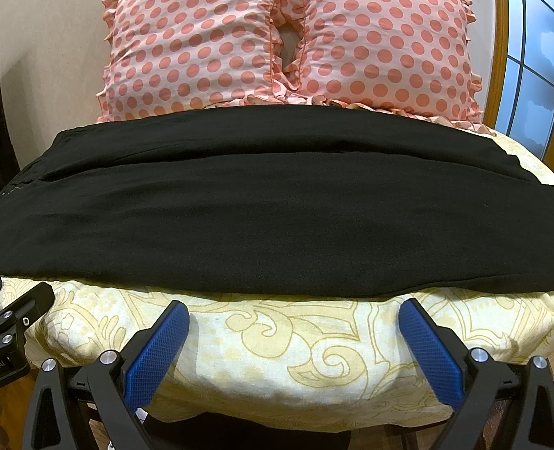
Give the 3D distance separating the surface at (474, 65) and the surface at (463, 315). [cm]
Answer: 78 cm
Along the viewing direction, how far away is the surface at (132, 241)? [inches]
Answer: 5 in
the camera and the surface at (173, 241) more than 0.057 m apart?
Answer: Yep
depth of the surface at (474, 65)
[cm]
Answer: 44 cm
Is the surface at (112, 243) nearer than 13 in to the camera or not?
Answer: Yep
